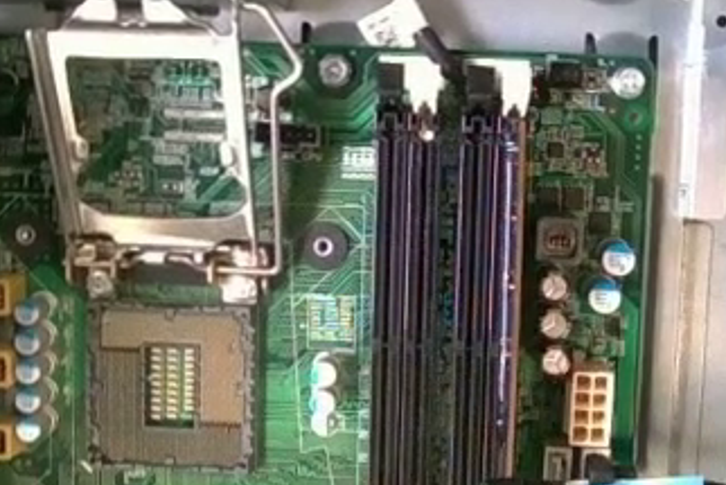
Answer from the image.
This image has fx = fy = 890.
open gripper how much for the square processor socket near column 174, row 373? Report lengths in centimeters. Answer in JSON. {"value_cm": 4.1}
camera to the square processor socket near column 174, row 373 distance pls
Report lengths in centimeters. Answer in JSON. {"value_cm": 22.6}
